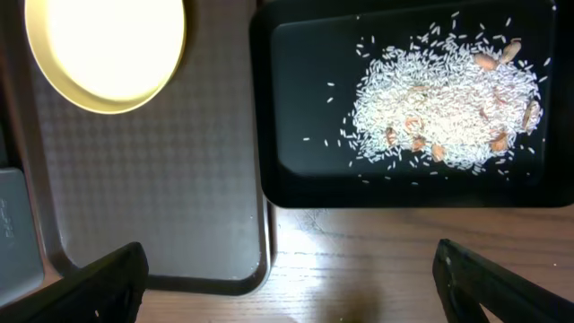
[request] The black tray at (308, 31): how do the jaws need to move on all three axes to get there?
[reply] right by 2.1 centimeters, up by 6.8 centimeters, forward by 23.6 centimeters
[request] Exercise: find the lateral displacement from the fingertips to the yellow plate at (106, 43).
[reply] left by 19.7 centimeters
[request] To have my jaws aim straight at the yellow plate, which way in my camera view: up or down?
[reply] up
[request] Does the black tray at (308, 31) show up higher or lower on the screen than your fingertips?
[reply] higher
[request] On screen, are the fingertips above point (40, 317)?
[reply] yes
